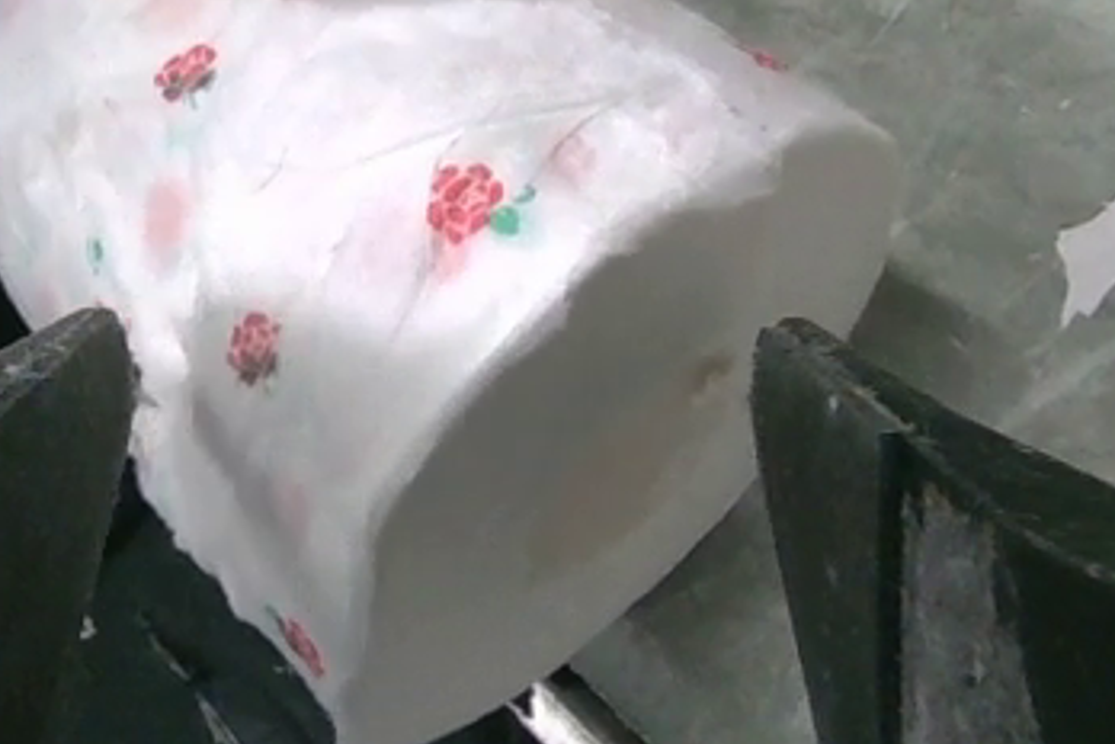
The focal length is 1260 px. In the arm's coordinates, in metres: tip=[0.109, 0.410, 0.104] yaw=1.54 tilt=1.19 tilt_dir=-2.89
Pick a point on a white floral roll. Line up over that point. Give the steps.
White floral roll: pixel (402, 267)
Going straight down, the gripper lands at: (462, 335)
Error right in the image ≈ 0.000 m
Error up in the image ≈ 0.006 m
Image right, in the arm's axes = (cos(yaw), sin(yaw)) = (cos(1.54), sin(1.54)) = (0.031, 1.000)
Image up, in the arm's axes = (-sin(yaw), cos(yaw)) = (-1.000, 0.031)
Move = error right × image right + error up × image up = 0.000 × (0.031, 1.000) + 0.006 × (-1.000, 0.031) = (-0.006, 0.000) m
New position = tip + move = (0.109, 0.410) + (-0.006, 0.000) = (0.103, 0.410) m
Length of the move = √((-0.006)² + 0.000²) = 0.006 m
Lined up before the move (within 0.02 m)? 0.006 < 0.02, so yes
